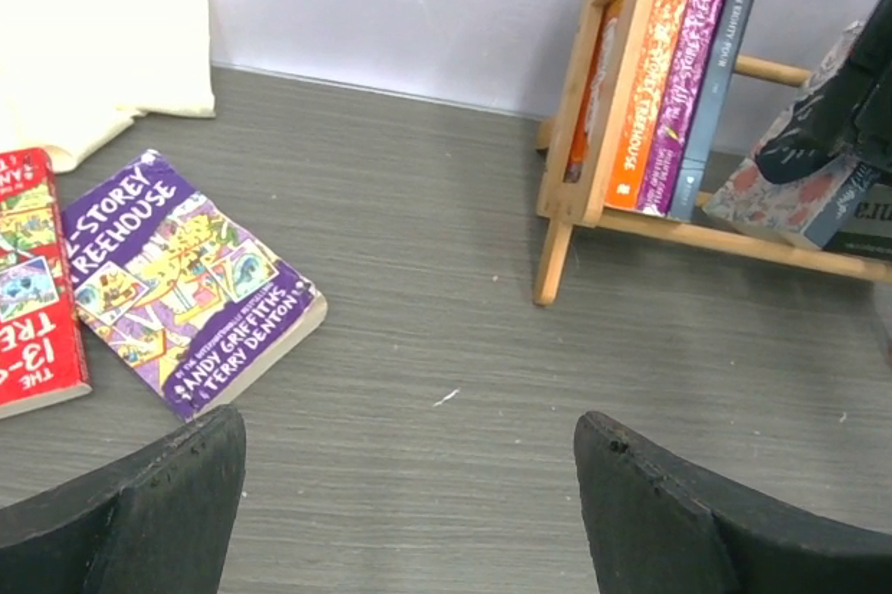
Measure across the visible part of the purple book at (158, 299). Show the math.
True span ≈ 12.9 cm
Opposite edges: (110, 348), (235, 222)
Apparent span = √((235 - 110)² + (348 - 222)²) = 177 px
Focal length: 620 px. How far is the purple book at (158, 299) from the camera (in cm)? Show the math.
Distance from the camera = focal length × true span / apparent span = 620 × 12.9 / 177 = 45.2 cm
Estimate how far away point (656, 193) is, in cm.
43.3
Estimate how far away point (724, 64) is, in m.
0.40
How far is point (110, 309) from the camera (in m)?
0.43
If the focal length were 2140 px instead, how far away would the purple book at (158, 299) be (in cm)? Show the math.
Distance from the camera = focal length × true span / apparent span = 2140 × 12.9 / 177 = 156.0 cm
